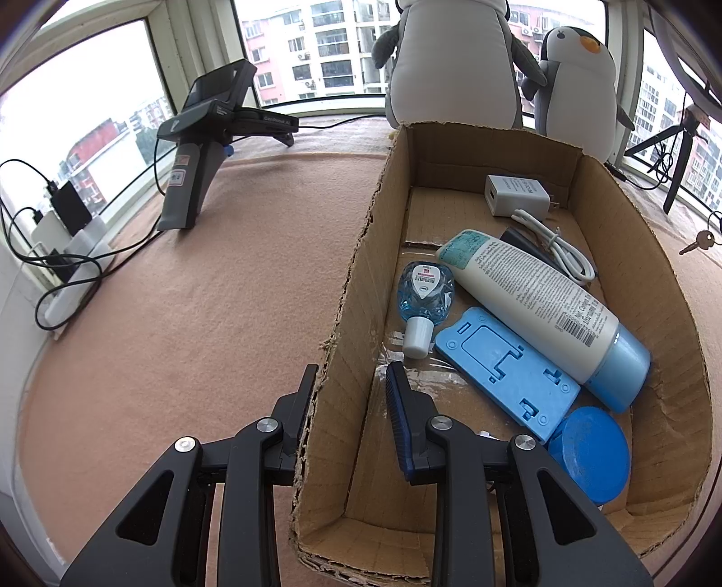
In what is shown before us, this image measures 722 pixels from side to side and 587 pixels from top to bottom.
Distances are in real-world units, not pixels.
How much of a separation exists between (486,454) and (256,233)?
0.715ft

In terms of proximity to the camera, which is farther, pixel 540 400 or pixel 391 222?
pixel 391 222

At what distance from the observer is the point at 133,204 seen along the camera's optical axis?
30.6 cm

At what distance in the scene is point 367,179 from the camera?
9.71 inches

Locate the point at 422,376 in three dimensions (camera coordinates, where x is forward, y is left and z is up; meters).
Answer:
(0.128, -0.032, -0.036)

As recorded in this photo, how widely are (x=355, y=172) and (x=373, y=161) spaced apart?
1.10 inches

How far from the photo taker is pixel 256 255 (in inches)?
7.90

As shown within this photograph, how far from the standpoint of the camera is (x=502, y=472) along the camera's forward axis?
62 millimetres

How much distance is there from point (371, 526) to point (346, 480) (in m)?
0.025

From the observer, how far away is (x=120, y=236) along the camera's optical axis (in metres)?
0.271

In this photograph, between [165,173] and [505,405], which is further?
[165,173]

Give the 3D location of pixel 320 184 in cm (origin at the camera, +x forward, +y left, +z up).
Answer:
(25.1, 3.4, 11.3)

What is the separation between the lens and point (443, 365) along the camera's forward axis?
0.128m

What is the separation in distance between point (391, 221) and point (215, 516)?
187 millimetres

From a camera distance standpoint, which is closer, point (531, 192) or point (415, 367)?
point (415, 367)

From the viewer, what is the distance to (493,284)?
132 millimetres

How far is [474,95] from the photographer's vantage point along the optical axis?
0.230 meters
